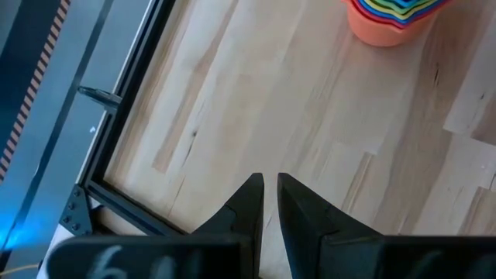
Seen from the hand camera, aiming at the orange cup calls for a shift up.
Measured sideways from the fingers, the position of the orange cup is 11.2cm to the right.
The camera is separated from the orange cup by 23.5cm.
